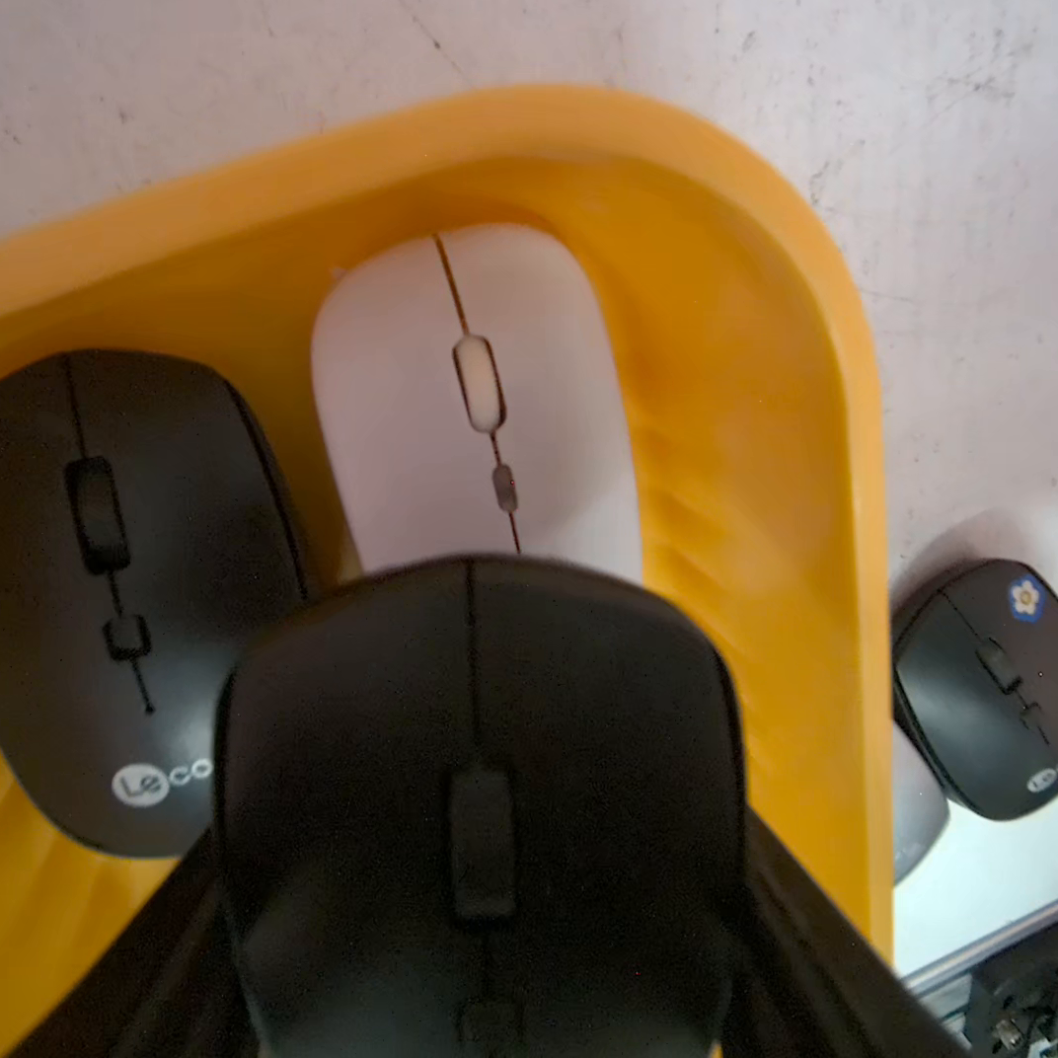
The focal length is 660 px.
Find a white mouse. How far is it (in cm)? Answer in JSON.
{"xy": [466, 385], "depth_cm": 11.5}
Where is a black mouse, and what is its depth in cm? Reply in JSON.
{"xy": [117, 554], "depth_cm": 10.8}
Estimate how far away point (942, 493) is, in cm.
19.1
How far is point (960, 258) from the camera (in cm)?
16.4
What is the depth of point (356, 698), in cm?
6.4
